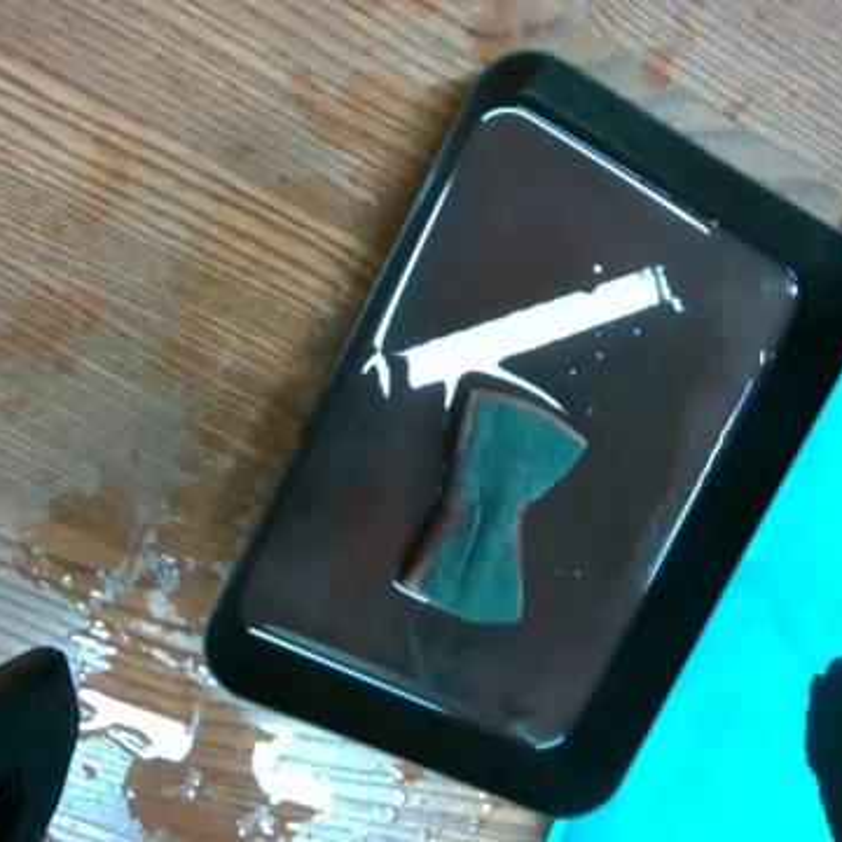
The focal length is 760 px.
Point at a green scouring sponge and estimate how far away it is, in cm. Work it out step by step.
Position in the image: (518, 452)
Edge pixels: (451, 613), (534, 407)
Size in pixels = sqrt((534 - 451)**2 + (613 - 407)**2) = 222 px
Real size ~ 9.5 cm
Depth = focal length * real size / size in pixels = 760 * 9.5 / 222 = 32.5 cm
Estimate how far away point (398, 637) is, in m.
0.340
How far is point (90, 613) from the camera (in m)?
0.320
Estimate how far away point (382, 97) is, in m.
0.309
